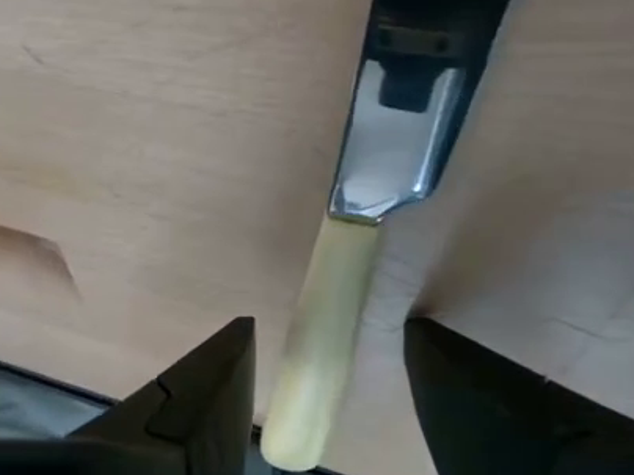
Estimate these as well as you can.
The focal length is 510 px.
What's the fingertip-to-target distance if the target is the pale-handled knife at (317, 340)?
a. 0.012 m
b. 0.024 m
a.
